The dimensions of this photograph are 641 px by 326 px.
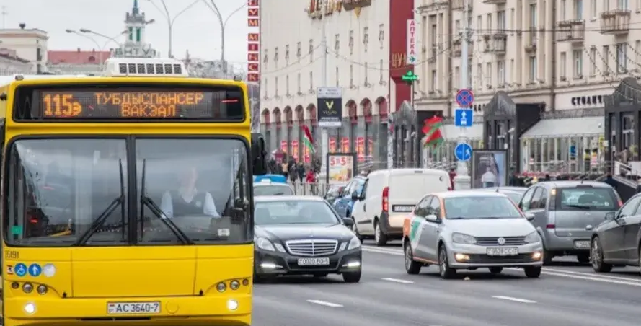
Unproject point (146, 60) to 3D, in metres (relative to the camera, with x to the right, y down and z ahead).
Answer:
(-1.66, -0.97, 17.52)

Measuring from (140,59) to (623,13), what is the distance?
5548 cm

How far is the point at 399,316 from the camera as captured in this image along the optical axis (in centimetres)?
2095

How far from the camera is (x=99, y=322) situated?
1551 cm

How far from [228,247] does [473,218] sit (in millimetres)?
14503

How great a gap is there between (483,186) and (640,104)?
17.0 m

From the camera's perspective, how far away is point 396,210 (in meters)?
43.8

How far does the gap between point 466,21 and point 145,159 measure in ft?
133

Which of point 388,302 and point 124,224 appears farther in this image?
point 388,302

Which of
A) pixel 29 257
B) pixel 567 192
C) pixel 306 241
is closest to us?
pixel 29 257

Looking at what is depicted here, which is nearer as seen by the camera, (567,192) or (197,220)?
(197,220)

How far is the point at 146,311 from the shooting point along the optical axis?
50.6 feet

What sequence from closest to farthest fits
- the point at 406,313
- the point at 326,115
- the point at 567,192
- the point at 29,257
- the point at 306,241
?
the point at 29,257, the point at 406,313, the point at 306,241, the point at 567,192, the point at 326,115

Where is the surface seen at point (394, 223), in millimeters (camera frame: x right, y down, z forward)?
(1764, 1461, 44197)

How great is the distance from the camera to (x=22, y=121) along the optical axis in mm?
15638

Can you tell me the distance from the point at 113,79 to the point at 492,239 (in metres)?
14.1

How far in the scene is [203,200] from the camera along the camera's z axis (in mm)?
15653

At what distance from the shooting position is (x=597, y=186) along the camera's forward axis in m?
34.5

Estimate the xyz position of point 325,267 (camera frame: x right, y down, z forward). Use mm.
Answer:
(76, 1589, 27910)

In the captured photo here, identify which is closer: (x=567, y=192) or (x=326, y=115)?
(x=567, y=192)

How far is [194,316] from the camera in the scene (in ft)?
51.1

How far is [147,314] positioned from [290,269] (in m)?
12.4

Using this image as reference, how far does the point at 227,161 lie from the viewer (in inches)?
622
